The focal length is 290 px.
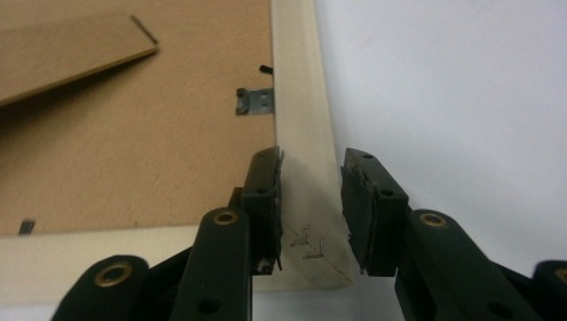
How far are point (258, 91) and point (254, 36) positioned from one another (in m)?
0.041

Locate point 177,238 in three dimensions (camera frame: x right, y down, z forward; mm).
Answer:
(-41, 31, 114)

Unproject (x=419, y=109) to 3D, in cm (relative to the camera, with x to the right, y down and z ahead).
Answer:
(6.9, -2.6, 14.6)

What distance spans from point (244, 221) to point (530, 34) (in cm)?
19.6

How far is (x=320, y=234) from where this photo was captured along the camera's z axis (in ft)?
0.339

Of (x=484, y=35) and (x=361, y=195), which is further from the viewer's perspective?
(x=484, y=35)

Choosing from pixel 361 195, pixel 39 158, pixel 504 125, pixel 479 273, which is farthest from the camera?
pixel 39 158

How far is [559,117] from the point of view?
0.139 meters

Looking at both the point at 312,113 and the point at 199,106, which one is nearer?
the point at 312,113

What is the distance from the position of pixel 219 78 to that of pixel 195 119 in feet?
0.100

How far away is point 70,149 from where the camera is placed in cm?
16.6

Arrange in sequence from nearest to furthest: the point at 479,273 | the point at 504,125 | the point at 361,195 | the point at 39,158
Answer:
the point at 479,273
the point at 361,195
the point at 504,125
the point at 39,158

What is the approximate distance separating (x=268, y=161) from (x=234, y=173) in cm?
4.3

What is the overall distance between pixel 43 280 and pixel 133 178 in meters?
0.055

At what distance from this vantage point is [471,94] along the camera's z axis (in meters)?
0.148

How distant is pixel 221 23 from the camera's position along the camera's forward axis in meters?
0.190

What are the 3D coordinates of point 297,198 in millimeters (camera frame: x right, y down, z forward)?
(6, 15, 112)

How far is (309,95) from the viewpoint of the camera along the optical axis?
0.153m

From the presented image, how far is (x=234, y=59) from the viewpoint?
178 mm

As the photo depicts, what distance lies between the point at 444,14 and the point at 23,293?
0.246m

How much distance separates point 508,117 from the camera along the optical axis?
14.1 cm

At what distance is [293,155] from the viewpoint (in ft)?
0.409
